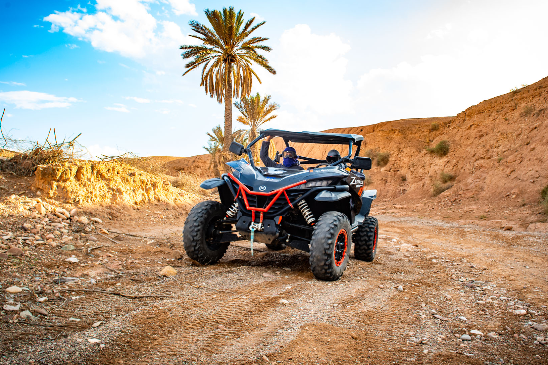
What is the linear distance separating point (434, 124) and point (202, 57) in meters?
17.7

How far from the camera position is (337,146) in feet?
22.2

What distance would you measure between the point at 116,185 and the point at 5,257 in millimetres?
4661

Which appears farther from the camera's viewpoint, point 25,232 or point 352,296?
point 25,232

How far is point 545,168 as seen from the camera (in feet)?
47.8

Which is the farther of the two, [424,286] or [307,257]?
[307,257]

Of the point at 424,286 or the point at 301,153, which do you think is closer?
the point at 424,286

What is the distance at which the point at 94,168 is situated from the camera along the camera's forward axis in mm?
9103

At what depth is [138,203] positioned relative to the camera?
32.5 ft

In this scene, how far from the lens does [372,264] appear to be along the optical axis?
19.1 feet

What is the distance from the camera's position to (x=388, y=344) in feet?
9.16

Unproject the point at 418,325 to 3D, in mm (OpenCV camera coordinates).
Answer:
(1366, 1347, 3181)

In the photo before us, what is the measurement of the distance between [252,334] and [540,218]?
12.6 metres

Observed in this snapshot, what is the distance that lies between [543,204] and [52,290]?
14.3 meters

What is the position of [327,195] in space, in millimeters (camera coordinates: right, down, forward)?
(710, 171, 4459)

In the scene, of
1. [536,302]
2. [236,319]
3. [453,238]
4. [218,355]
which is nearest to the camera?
[218,355]

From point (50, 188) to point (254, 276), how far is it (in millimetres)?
5793

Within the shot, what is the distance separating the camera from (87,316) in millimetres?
3201

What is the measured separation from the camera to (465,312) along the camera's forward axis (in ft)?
11.7

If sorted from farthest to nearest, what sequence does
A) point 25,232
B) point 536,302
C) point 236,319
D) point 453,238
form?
point 453,238 → point 25,232 → point 536,302 → point 236,319

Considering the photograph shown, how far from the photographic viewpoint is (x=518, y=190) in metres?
15.0

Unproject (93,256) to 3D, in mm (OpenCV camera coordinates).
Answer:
(-2852, 1168, 5533)

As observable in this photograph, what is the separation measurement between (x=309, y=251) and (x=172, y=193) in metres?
8.16
